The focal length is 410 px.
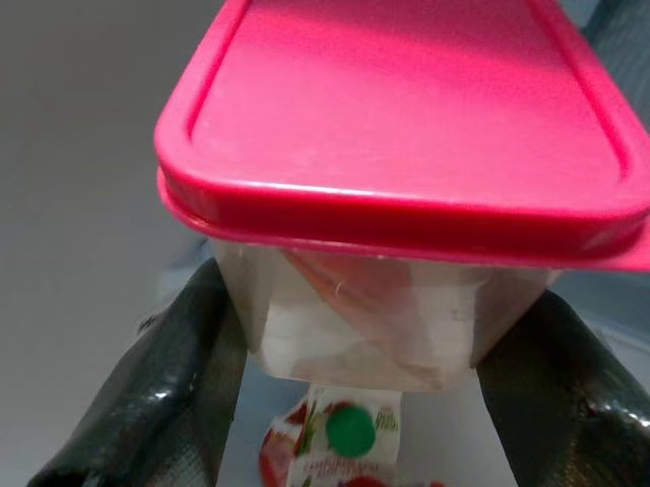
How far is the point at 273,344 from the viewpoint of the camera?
0.279 ft

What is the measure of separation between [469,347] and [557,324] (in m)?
0.017

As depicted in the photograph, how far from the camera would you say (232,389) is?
8.0cm

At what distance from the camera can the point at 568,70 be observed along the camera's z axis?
0.211 ft

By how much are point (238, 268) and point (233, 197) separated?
1.8 centimetres

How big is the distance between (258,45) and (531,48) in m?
0.045

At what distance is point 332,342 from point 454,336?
23mm

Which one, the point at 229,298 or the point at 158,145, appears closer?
the point at 158,145

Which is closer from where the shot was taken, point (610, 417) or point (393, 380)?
point (610, 417)

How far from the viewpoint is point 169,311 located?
0.227 ft

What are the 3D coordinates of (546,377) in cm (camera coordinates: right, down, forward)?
(3.5, 2.2, 6.4)

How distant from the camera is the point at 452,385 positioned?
0.092m

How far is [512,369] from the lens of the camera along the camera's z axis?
0.074 meters

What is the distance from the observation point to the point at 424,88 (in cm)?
6.1

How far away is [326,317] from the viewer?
0.241 feet

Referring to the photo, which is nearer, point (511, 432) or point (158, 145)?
point (158, 145)

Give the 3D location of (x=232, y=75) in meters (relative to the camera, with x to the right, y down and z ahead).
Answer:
(-0.014, -0.024, 0.061)

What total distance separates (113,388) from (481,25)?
0.083 m

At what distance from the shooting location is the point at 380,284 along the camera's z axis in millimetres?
64

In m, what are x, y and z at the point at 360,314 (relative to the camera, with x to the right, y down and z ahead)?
(0.006, 0.013, 0.072)

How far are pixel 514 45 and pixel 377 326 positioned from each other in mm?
53
